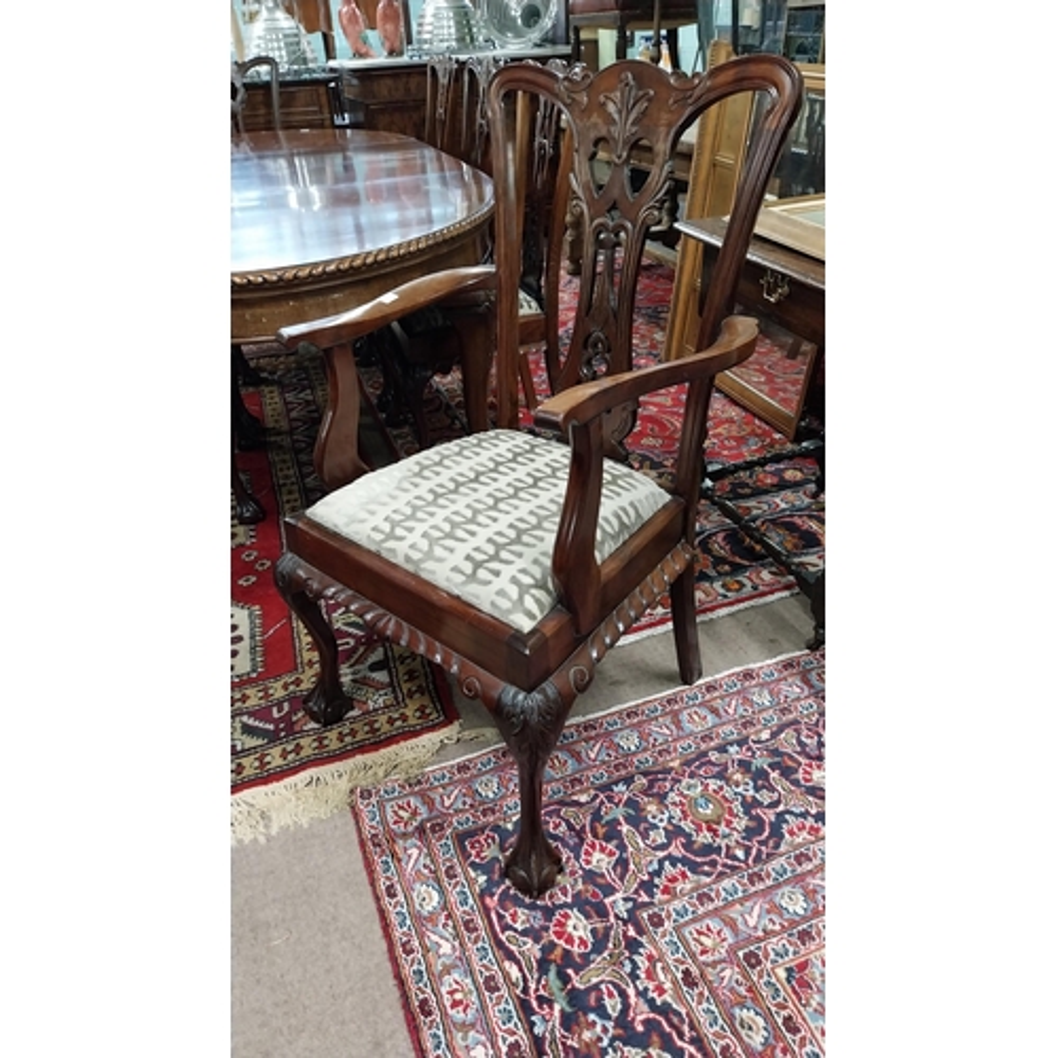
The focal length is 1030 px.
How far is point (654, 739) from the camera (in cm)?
168.5
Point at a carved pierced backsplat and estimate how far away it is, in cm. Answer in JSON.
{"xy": [618, 210], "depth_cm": 153.3}
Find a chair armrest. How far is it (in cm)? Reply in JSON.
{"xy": [589, 455], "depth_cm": 122.0}
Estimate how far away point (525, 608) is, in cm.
129.0
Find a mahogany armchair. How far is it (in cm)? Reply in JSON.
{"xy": [542, 500], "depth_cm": 143.6}
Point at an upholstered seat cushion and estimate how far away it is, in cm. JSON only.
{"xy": [485, 519], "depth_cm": 139.7}
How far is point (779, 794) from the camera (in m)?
1.59
